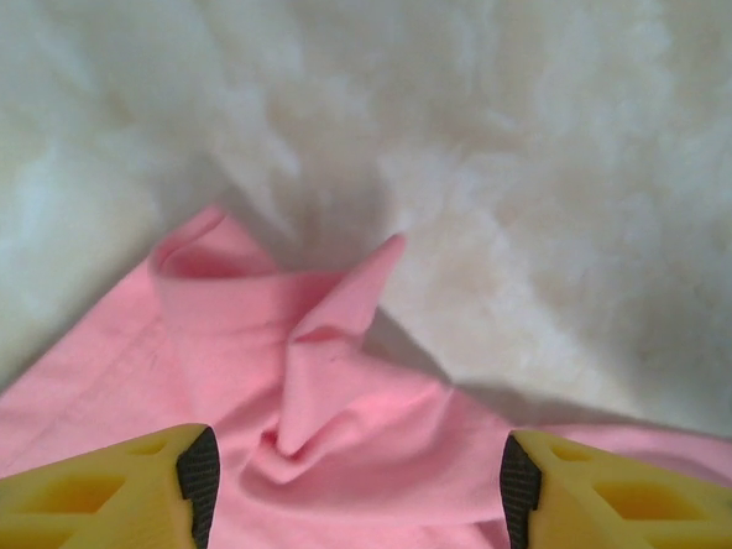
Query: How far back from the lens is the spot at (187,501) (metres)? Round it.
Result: 0.08 m
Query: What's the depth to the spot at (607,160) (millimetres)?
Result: 213 mm
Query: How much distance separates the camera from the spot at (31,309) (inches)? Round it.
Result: 6 in
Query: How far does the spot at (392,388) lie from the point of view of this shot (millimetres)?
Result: 178 mm
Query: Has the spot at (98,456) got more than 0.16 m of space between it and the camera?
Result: No
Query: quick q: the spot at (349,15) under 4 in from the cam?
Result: No
